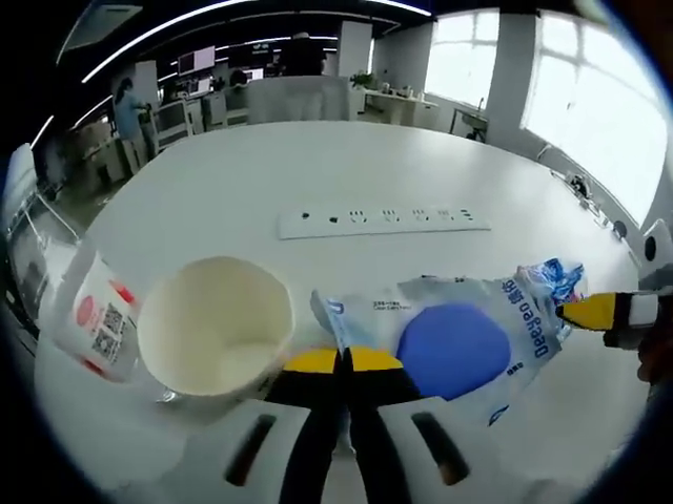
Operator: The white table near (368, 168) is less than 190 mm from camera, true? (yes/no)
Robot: No.
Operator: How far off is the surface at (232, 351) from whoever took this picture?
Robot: 121 mm.
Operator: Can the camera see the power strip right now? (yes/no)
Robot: Yes.
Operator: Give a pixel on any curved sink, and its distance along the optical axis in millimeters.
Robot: Not found.
